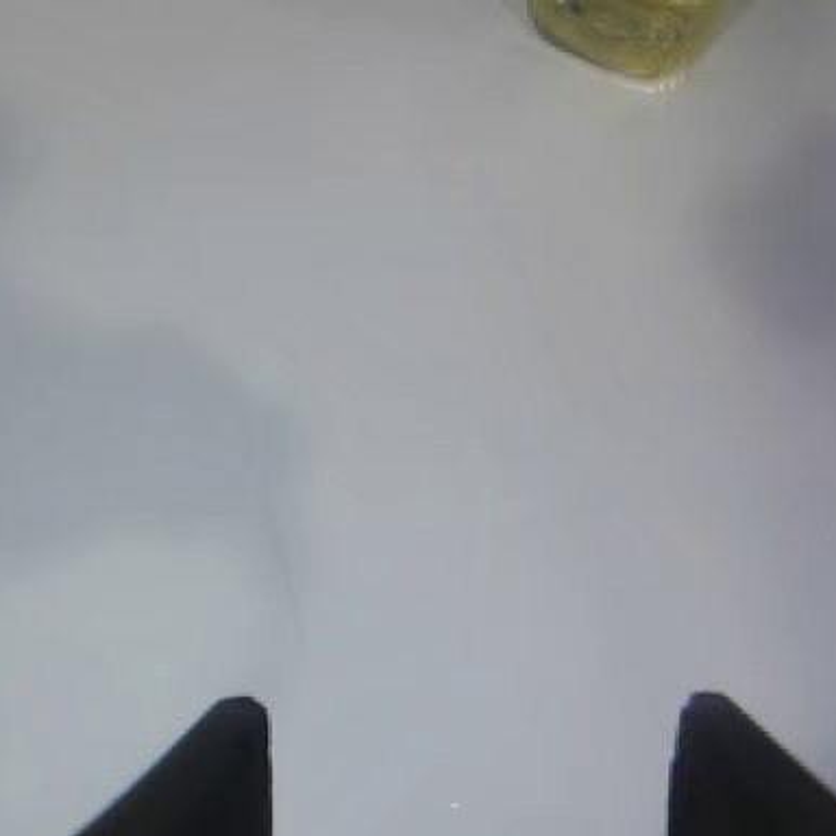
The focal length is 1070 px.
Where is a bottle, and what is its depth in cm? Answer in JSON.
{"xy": [636, 38], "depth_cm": 34.4}
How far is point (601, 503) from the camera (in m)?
0.35
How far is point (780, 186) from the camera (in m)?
0.36
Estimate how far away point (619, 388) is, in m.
0.35
